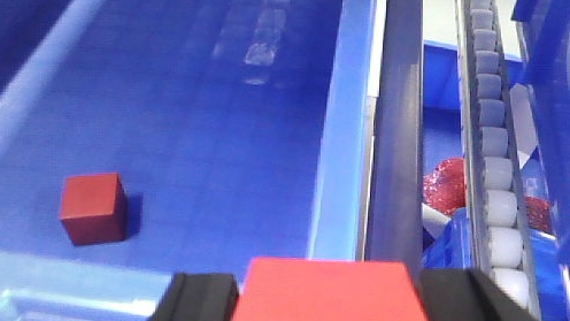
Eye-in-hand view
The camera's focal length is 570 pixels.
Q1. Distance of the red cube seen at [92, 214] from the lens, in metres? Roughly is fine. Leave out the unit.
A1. 0.38

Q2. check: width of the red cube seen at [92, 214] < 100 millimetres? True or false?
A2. true

